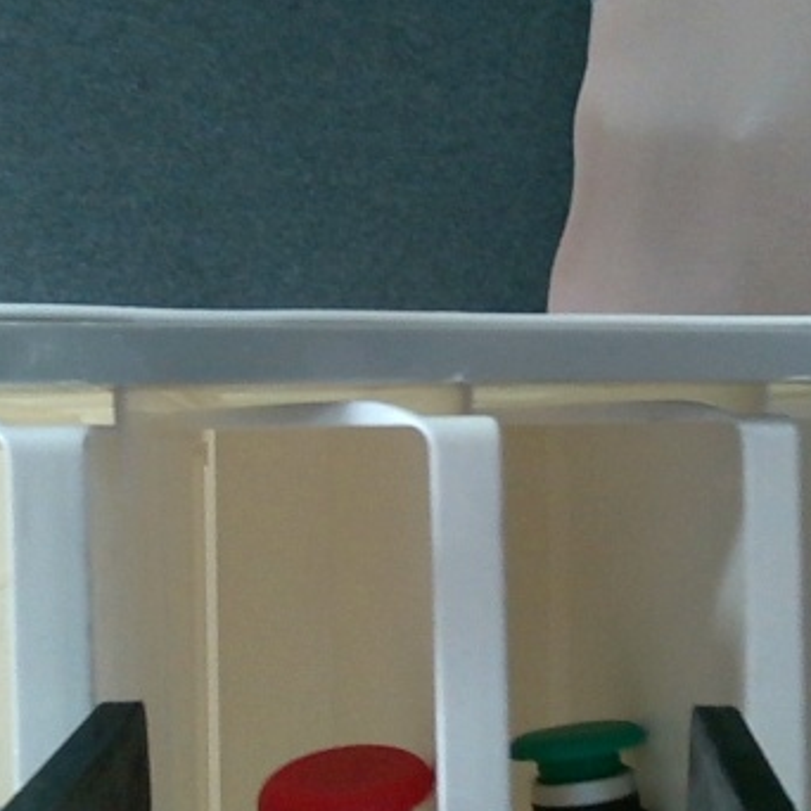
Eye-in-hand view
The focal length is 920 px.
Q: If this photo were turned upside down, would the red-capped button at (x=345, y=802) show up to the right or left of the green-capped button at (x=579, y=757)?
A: Right.
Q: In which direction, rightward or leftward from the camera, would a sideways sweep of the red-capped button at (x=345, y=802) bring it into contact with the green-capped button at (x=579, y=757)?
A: Rightward.
